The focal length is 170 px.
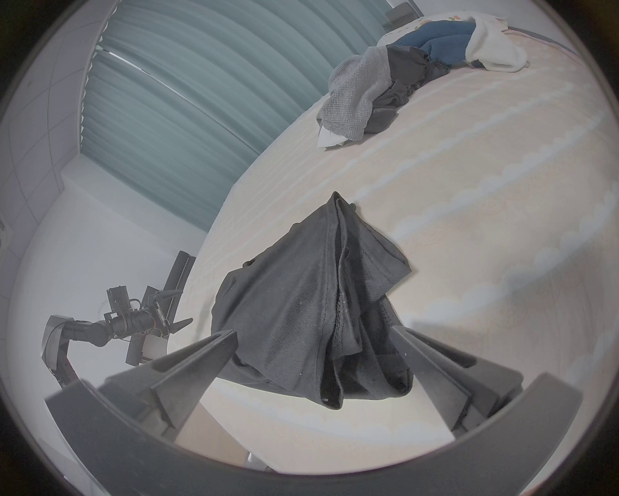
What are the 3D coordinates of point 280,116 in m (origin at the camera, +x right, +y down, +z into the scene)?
(-0.241, -1.110, 1.184)

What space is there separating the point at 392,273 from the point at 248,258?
29.7 cm

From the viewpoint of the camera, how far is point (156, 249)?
1824 millimetres

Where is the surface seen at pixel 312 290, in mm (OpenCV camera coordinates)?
(3, 34, 131)

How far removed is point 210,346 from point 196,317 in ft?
1.72

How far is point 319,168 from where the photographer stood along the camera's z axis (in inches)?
12.16

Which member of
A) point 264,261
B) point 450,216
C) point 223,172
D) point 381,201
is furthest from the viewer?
point 223,172

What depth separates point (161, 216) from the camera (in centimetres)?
190.5

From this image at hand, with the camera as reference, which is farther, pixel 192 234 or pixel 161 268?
pixel 192 234

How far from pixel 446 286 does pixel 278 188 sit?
1.359ft

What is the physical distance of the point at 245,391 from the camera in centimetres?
16.8

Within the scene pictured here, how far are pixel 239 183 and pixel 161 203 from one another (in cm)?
177.2

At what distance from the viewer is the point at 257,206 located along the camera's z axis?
47.3 centimetres

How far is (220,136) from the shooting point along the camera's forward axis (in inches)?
50.45

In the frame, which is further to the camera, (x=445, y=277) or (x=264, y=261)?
(x=264, y=261)

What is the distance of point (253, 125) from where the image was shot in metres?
1.23

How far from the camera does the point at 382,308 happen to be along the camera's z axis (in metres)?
0.11

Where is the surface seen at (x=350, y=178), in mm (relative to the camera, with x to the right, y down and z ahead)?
(59, -97, 223)

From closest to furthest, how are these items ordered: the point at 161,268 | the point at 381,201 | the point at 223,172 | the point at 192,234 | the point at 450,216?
the point at 450,216, the point at 381,201, the point at 223,172, the point at 161,268, the point at 192,234

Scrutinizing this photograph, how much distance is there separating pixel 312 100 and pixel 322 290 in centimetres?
154.4

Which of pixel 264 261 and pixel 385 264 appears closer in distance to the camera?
pixel 385 264

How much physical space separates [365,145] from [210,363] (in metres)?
0.31

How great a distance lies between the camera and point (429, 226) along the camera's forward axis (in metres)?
0.12
